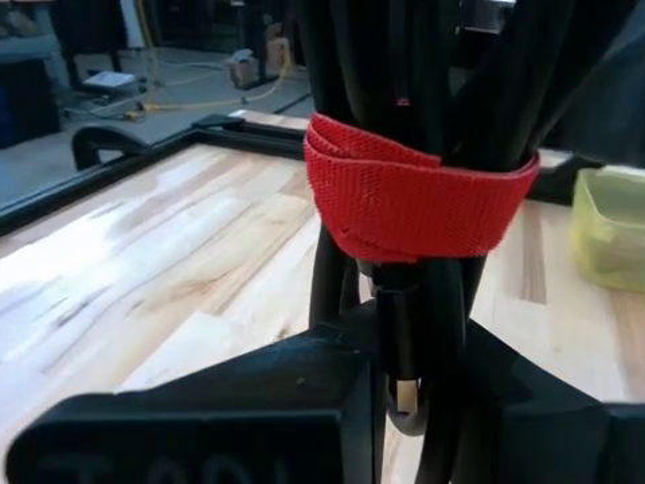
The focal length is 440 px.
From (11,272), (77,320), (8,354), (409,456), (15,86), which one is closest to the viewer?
(409,456)

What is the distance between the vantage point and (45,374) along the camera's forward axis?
0.972 feet

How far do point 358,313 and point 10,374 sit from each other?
0.307m

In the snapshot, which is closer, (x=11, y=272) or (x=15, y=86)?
(x=11, y=272)

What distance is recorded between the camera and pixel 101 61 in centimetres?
458.7

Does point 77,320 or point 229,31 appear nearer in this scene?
point 77,320

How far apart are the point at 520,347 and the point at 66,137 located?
12.394ft

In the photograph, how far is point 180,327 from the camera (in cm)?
33.5

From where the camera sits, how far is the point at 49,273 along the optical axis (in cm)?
39.3

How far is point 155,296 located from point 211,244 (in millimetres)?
87

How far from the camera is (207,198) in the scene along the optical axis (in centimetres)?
52.4

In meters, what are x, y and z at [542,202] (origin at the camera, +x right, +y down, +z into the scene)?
(0.279, -0.051, 0.529)

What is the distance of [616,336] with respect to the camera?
1.048 feet

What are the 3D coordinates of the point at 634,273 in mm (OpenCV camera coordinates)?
(279, 28, 361)

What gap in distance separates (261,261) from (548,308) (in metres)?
0.258

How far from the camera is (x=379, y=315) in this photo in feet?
0.254

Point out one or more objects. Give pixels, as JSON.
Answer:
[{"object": "red band", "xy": [394, 209]}]

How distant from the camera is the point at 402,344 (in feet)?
0.250
